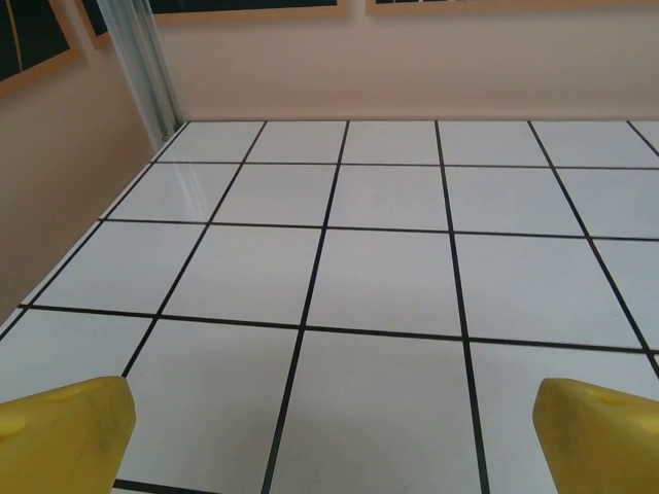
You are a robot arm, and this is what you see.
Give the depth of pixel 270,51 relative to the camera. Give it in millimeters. 479mm
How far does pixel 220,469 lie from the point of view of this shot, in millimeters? 196mm
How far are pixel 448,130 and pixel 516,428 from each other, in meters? 0.330m
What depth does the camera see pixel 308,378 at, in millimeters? 230mm
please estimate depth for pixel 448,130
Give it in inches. 17.5in
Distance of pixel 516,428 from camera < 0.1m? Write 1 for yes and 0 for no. 0
